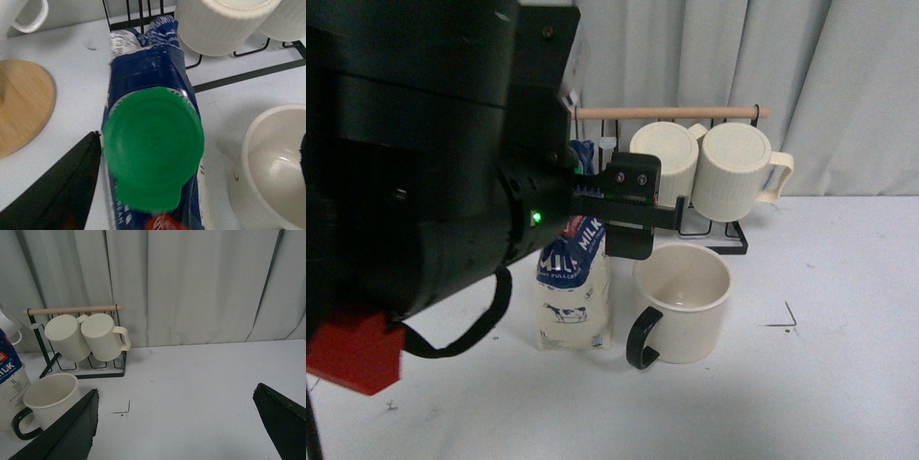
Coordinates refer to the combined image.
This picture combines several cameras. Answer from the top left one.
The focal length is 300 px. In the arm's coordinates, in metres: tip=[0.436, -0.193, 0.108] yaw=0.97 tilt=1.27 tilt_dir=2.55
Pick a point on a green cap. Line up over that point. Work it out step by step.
Green cap: at (153, 157)
Where the gripper would land: (193, 134)
Gap right in the picture ≈ -0.012 m
Gap up in the picture ≈ -0.016 m
Picture right, in the arm's axes = (cos(yaw), sin(yaw)) = (cos(0.97), sin(0.97)) = (0.565, 0.825)
Picture up, in the arm's axes = (-sin(yaw), cos(yaw)) = (-0.825, 0.565)
Move = gap right · picture right + gap up · picture up = -0.012 · (0.565, 0.825) + (-0.016) · (-0.825, 0.565) = (0.006, -0.019) m
Target = tip + move = (0.436, -0.193) + (0.006, -0.019) = (0.442, -0.212) m
Length of the move = √(0.006² + (-0.019)²) = 0.01992 m
Lined up before moving (within 0.02 m)? 0.01992 < 0.02, so yes
